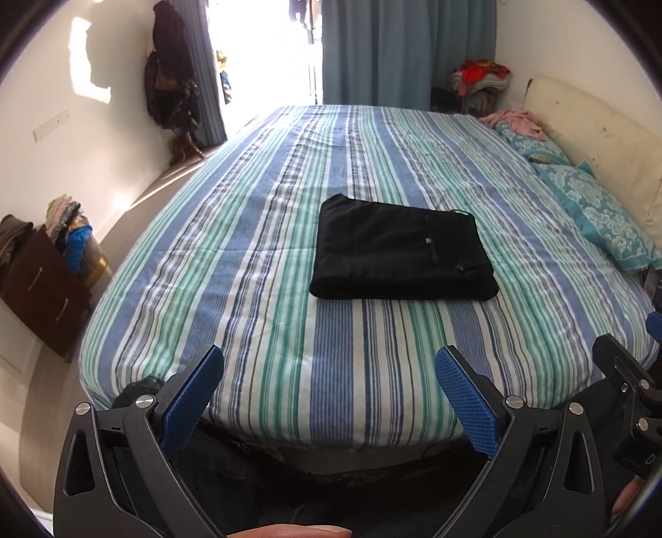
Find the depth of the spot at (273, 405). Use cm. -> 28.7 centimeters.
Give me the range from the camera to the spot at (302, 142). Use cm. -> 91.8 centimeters.
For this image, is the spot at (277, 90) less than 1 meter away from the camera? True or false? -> False.
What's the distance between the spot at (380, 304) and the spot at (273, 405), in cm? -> 21.5 centimeters.
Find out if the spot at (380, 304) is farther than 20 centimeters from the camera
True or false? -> True.
